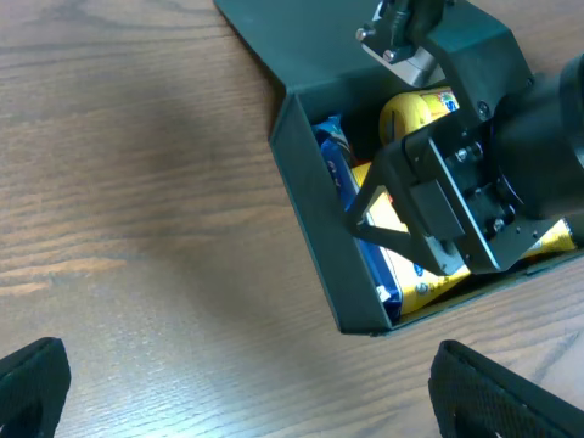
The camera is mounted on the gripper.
Prompt: Give me the fingertip distance to the box located at 296,32. Report lengths in metres. Answer in JSON.
Response: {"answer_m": 0.324}

